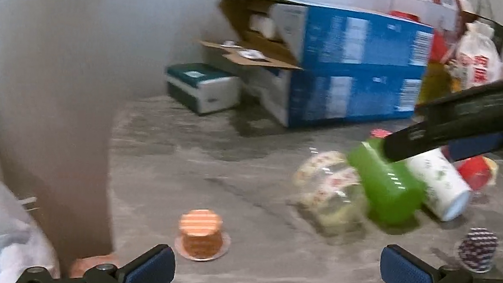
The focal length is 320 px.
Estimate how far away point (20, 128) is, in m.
0.505
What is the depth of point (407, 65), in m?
0.557
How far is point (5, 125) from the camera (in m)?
0.481
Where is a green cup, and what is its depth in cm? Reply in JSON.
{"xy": [394, 192], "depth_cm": 31.4}
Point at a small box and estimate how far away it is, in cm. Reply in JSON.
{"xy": [202, 87], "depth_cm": 52.3}
